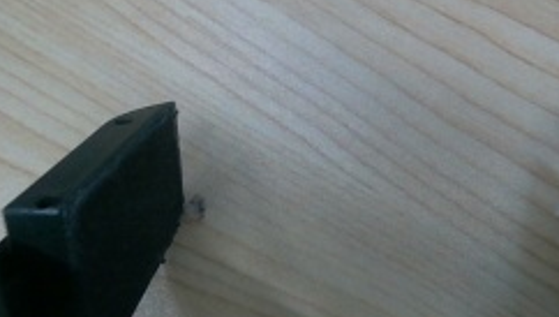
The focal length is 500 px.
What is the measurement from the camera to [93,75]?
0.395 ft

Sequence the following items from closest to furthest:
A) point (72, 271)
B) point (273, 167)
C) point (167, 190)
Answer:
point (72, 271)
point (167, 190)
point (273, 167)

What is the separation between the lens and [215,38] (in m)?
0.12

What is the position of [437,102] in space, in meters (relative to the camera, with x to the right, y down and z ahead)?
(0.035, -0.012, 0.108)

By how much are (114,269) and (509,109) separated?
0.08m

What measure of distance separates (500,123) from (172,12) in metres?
0.08

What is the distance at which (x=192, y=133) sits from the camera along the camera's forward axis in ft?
0.37

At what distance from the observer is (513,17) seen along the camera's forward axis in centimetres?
11.5

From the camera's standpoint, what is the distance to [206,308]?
0.10 metres

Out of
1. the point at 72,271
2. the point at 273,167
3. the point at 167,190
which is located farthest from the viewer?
the point at 273,167

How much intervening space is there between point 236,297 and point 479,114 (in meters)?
0.06

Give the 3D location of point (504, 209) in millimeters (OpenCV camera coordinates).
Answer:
(45, 10, 98)

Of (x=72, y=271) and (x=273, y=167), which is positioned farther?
(x=273, y=167)

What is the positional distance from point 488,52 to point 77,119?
0.10m

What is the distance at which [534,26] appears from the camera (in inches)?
4.46

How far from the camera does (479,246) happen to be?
3.78 inches

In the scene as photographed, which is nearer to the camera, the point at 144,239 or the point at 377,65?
the point at 144,239

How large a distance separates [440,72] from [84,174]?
3.09 inches

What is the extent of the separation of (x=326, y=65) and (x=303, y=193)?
31 mm

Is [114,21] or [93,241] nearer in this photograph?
[93,241]

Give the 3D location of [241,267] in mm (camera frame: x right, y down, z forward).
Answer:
(-7, 21, 100)

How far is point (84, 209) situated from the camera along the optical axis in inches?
2.54

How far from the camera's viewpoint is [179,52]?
12.1cm
